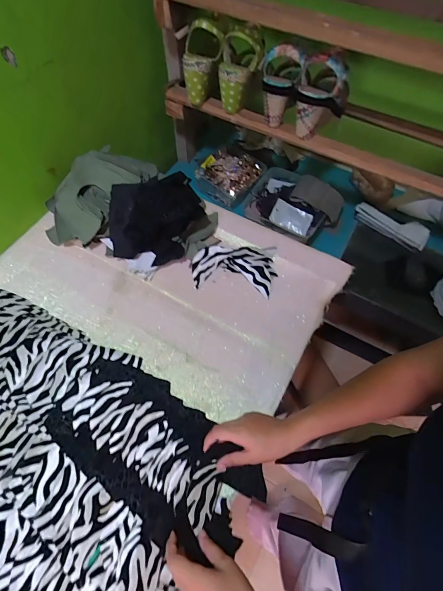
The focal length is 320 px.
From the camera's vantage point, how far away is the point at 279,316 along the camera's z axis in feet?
2.016

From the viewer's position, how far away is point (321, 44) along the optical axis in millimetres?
545

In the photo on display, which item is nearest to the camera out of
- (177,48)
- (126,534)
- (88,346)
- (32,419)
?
(126,534)

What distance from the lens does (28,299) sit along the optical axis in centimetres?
61.3

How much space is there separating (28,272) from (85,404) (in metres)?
0.306

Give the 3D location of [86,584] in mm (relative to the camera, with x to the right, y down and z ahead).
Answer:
(-166, 354, 398)

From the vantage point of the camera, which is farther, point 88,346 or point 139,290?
point 139,290

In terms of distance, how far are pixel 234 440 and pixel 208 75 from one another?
69.8 cm

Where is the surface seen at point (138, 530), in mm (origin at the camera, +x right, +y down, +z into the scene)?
(-109, 310, 427)

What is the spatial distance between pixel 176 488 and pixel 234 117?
0.721 m

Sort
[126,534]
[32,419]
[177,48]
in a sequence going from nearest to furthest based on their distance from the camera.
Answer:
[126,534] → [32,419] → [177,48]

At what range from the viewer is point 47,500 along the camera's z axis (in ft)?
1.456

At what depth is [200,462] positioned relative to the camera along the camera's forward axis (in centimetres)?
47.0

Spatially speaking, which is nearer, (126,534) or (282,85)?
(126,534)

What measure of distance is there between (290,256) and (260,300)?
0.116 m

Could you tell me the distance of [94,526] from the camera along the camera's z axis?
0.429 m

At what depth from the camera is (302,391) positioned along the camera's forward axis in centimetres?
123.4

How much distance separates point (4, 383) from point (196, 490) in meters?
0.344

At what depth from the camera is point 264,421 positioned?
0.479m

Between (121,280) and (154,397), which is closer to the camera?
(154,397)

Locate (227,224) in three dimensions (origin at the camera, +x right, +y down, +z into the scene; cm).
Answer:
(1.2, -15.3, 69.4)

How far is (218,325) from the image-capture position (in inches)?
23.68

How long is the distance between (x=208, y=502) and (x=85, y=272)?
466mm
